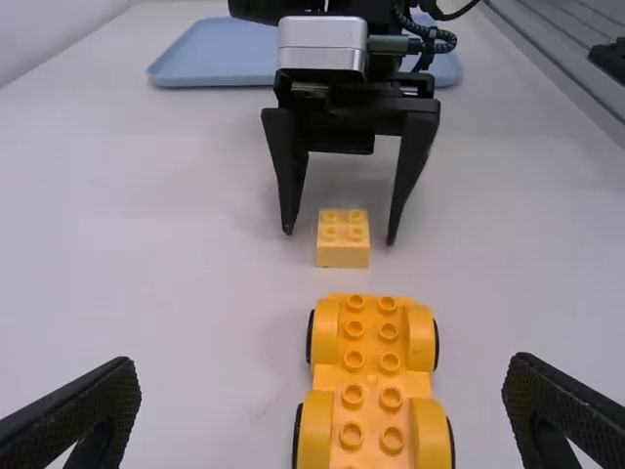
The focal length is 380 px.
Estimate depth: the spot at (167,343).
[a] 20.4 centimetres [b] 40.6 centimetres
[a]
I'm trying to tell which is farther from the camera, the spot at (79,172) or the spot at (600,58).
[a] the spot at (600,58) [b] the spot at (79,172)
[a]
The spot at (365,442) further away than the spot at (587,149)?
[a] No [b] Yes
[a]
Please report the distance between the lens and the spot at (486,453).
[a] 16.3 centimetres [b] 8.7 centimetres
[a]
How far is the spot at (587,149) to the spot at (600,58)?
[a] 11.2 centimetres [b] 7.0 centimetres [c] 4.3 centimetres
[a]
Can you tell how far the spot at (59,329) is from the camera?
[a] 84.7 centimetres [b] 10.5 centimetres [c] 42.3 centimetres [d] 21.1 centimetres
[d]
